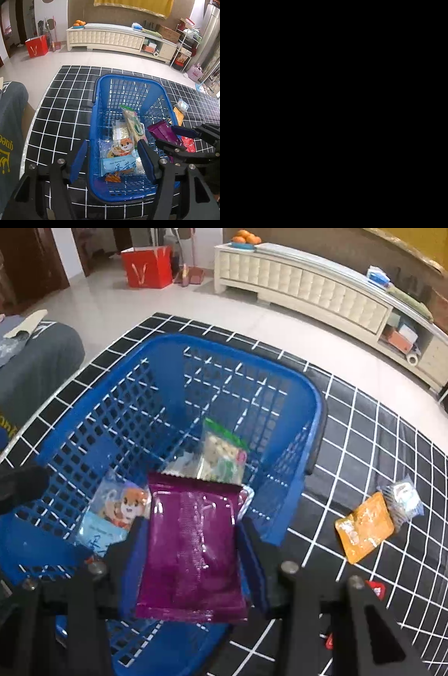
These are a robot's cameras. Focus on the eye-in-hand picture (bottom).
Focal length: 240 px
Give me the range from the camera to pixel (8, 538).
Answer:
approx. 0.113 m
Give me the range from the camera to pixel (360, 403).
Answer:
approx. 0.365 m
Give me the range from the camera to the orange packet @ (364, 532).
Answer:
approx. 0.250 m
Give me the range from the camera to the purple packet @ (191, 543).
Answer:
approx. 0.114 m
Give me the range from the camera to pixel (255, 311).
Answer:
approx. 1.314 m
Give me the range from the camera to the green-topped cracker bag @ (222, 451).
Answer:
approx. 0.259 m
